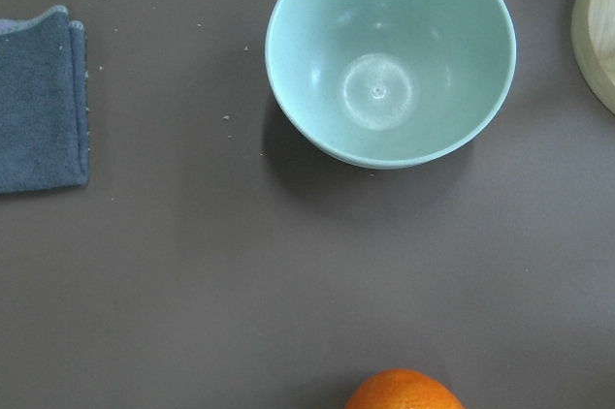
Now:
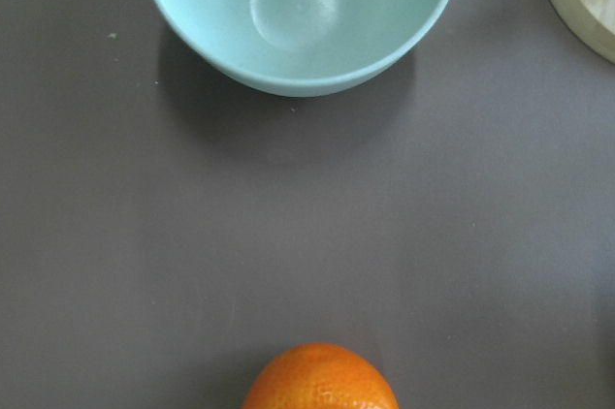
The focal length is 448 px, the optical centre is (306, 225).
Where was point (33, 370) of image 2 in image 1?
[164, 388]
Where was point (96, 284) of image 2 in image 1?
[215, 317]
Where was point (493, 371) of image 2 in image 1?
[547, 395]
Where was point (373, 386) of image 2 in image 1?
[452, 403]
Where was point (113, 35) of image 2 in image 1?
[226, 117]
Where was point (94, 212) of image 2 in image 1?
[213, 259]
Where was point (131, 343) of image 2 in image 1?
[243, 366]
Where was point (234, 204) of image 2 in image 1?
[325, 253]
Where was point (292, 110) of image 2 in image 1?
[371, 175]
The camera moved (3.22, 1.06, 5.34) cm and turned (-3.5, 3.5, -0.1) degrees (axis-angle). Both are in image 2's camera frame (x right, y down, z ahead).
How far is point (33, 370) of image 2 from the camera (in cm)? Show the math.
Match in image 1: (164, 388)
Lens distortion: small
Corrected for the turn = (164, 388) rotated by (3.5, -3.5, 0.1) degrees = (136, 360)
Shift in x = 136 − 33 = 103 px
Pixels from centre = 136 − 306 = -170 px
Depth = (focal length × move right − pixels from centre × move ahead) / shift = (448 × 3.22 − (-170) × 5.34) / 103 = (1442.56 − (-907.8)) / 103 = 2350.36 / 103 = 22.8 cm
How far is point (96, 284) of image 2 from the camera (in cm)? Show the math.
Match in image 1: (215, 317)
Lens distortion: small
Corrected for the turn = (215, 317) rotated by (3.5, -3.5, 0.1) degrees = (187, 290)
Shift in x = 187 − 96 = 91 px
Pixels from centre = 187 − 306 = -119 px
Depth = (focal length × move right − pixels from centre × move ahead) / shift = (448 × 3.22 − (-119) × 5.34) / 91 = (1442.56 − (-635.46)) / 91 = 2078.02 / 91 = 22.8 cm
